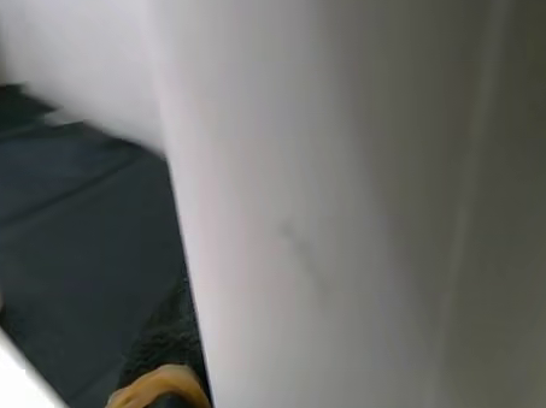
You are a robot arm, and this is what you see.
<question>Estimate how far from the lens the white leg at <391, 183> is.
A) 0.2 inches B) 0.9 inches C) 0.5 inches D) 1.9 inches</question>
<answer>D</answer>
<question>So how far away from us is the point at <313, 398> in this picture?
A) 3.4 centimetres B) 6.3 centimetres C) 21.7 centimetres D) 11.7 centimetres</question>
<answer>B</answer>
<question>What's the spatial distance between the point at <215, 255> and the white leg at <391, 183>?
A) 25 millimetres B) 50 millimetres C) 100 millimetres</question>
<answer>A</answer>
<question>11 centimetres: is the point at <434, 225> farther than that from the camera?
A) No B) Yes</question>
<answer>A</answer>
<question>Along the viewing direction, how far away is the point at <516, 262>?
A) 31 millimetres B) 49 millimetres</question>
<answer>B</answer>
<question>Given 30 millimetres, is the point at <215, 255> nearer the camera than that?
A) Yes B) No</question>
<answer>B</answer>
